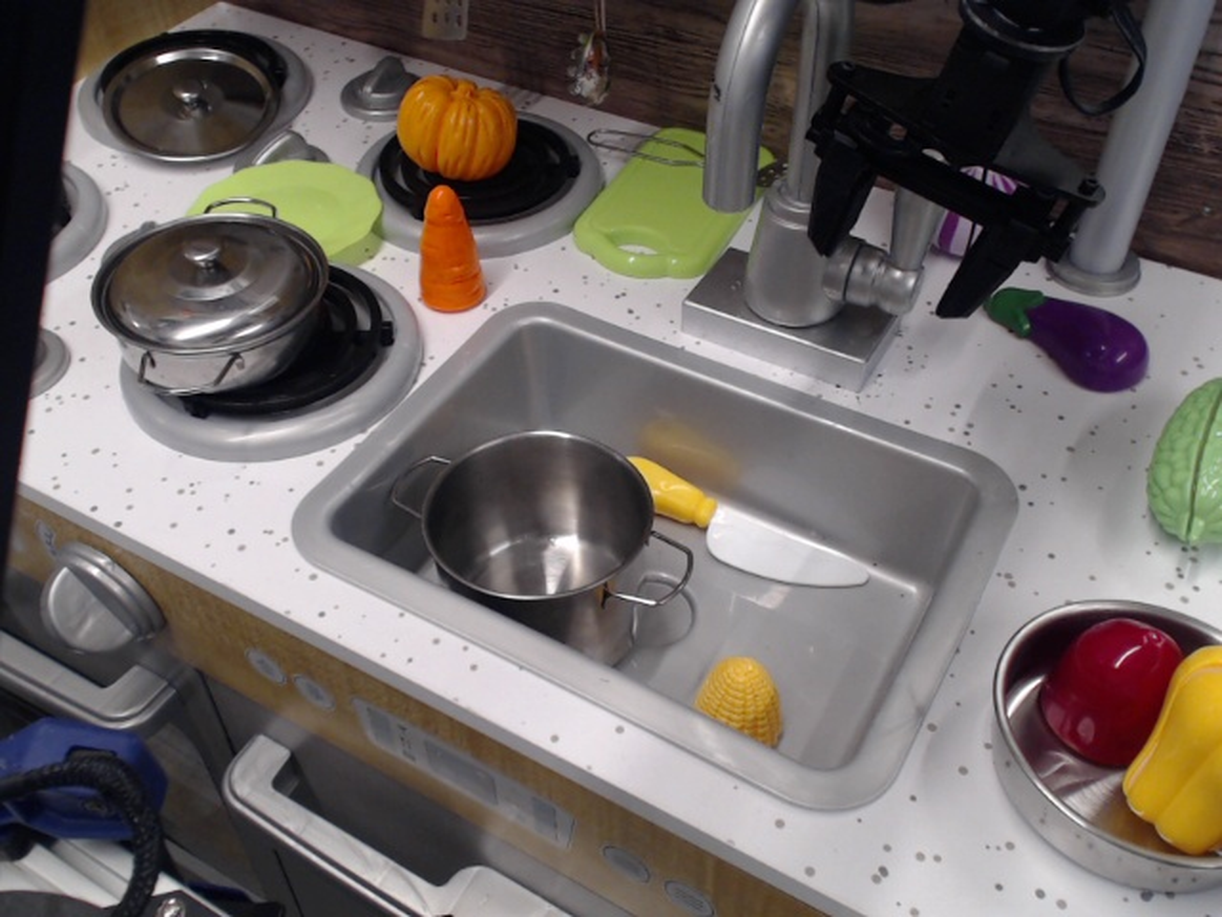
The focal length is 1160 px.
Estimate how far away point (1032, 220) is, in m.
0.40
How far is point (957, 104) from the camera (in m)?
0.38
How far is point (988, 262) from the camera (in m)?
0.41
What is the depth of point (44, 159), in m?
0.13
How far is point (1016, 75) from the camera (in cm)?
36.5
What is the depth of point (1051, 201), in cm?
40.0
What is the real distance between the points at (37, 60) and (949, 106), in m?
0.32
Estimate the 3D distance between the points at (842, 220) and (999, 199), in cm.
6.0
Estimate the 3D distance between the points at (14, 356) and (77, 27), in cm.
4.0
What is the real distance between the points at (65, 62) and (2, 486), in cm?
5.5
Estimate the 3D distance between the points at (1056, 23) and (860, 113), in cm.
7.8
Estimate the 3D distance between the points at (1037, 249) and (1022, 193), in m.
0.02
